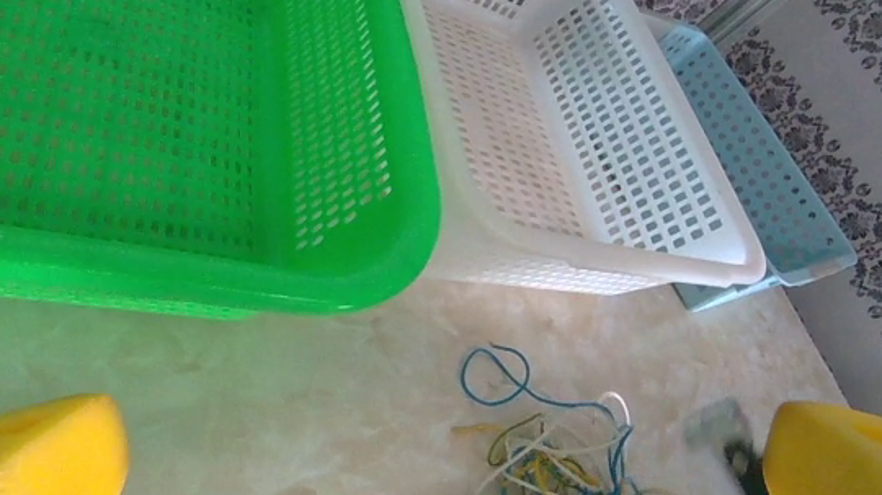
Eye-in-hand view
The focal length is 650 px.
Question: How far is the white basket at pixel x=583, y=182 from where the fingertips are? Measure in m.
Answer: 0.448 m.

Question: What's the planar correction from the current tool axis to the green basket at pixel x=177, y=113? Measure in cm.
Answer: 14.2 cm to the left, 3.8 cm down.

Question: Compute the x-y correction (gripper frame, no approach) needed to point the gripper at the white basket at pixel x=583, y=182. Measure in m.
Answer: 0.113 m to the right, 0.148 m down.

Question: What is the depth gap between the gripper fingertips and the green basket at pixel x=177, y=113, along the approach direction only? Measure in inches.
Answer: 10.0 in.

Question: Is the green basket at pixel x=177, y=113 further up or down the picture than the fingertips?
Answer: Up.

